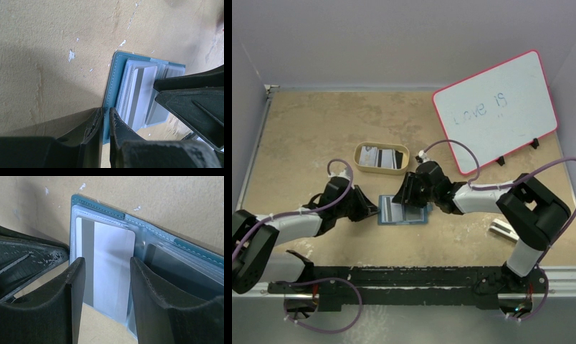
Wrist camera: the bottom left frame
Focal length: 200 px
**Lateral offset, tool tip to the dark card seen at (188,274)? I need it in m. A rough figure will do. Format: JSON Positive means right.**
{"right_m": 0.05}

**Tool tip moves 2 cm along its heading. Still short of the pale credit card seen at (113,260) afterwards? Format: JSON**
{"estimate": false}

